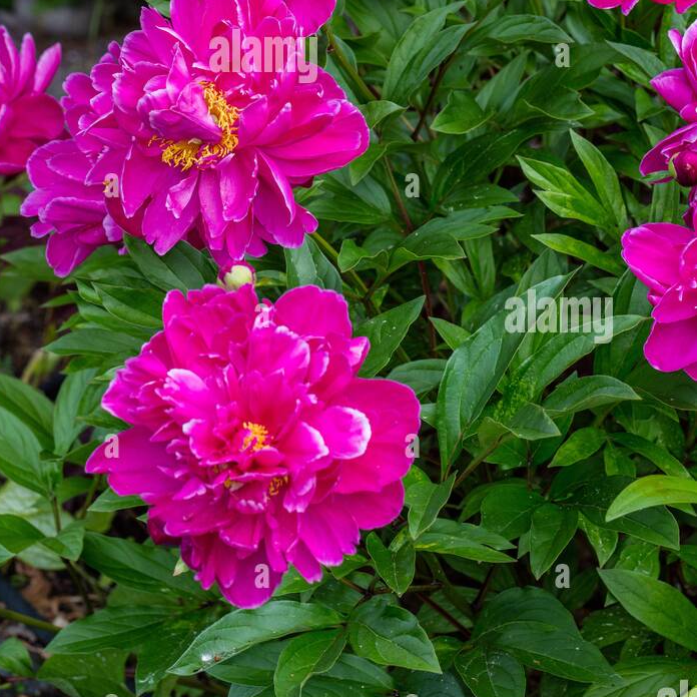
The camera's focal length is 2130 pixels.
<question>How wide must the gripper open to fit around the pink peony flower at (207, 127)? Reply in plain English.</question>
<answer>Edge to edge, the pink peony flower at (207, 127) spans 127mm.</answer>
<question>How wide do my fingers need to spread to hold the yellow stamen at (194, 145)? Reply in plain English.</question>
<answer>The real-world width of the yellow stamen at (194, 145) is close to 32mm.</answer>
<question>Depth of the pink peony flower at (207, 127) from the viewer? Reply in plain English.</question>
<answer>Relative to the camera, the pink peony flower at (207, 127) sits at a depth of 800mm.</answer>
